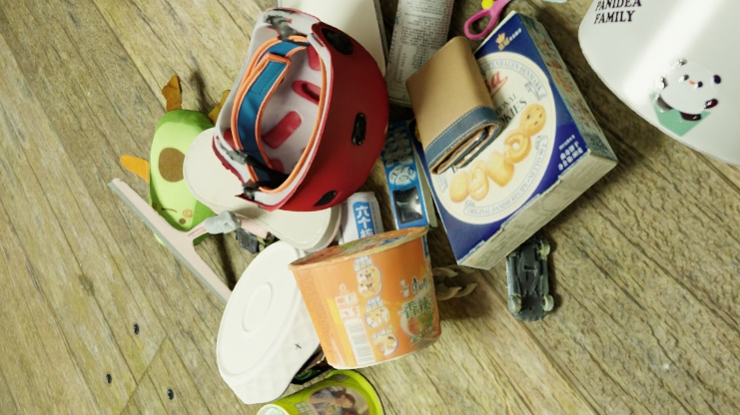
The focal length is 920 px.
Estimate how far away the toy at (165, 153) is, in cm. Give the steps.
Endpoints: (175, 75), (175, 229)
Physical size ≈ 21.0 cm
Apparent size = 229 - 75 = 154 px
Distance = focal length × physical size / apparent size = 920 × 21.0 / 154 = 125.5 cm
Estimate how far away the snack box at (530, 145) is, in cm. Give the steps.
Endpoints: (518, 13), (475, 268)
Physical size ≈ 25.0 cm
Apparent size = √((518 - 475)² + (268 - 13)²) = 259 px
Distance = focal length × physical size / apparent size = 920 × 25.0 / 259 = 88.8 cm
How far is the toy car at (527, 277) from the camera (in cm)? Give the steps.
Endpoints: (533, 235), (539, 319)
Physical size ≈ 8.3 cm
Apparent size = √((539 - 533)² + (319 - 235)²) = 84 px
Distance = focal length × physical size / apparent size = 920 × 8.3 / 84 = 90.9 cm
